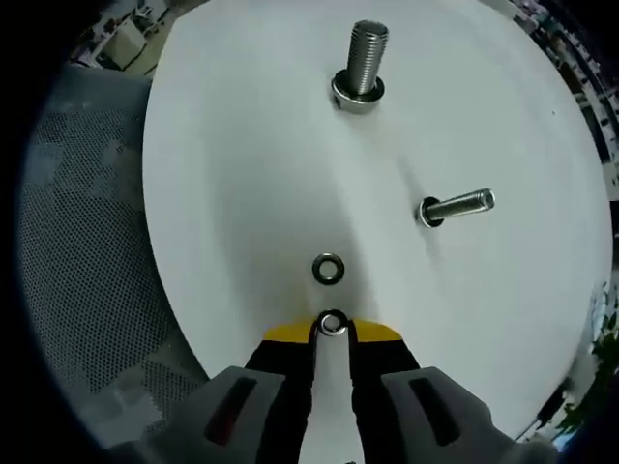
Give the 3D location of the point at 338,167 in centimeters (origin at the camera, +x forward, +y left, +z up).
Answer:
(12.4, -0.9, 4.1)

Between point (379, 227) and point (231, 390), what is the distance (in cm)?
11.3

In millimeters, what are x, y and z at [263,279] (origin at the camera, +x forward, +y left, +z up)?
(122, 38, -30)

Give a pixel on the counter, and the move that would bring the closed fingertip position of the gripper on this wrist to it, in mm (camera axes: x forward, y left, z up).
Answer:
[242,193], offset (-4, 64, 80)

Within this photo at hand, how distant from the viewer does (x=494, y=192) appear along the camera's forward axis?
0.124 m

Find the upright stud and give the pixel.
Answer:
(362,60)

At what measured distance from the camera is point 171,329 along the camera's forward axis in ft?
0.396

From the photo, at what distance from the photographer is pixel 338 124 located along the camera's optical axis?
0.410 feet

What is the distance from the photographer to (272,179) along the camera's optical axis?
0.406 ft

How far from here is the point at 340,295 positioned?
0.398 ft

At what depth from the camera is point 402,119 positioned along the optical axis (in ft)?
0.411

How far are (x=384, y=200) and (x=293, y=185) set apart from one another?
0.057 m

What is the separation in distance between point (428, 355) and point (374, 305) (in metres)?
0.066

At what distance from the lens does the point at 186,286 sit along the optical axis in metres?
0.122

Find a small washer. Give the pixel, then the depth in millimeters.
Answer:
(333,324), 119 millimeters

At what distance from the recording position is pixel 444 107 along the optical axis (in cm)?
12.6

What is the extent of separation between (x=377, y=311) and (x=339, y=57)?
0.202 metres
